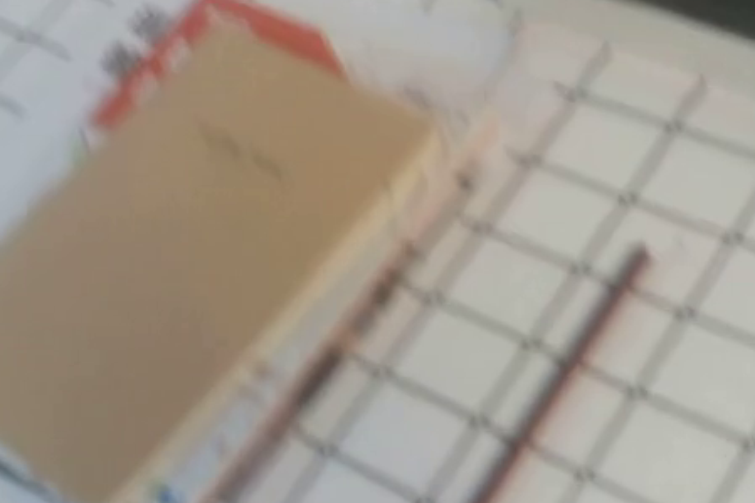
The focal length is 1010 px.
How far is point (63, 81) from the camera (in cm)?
51.6
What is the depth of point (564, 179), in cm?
44.0
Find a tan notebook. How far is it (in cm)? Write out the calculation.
Position in the image: (111, 323)
Edge pixels: (4, 443), (334, 77)
Size in the image = sqrt((334 - 4)^2 + (443 - 77)^2) = 493 px
Physical size: about 20.7 cm
Depth = focal length * physical size / size in the image = 1010 * 20.7 / 493 = 42.4 cm
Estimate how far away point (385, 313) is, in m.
0.429
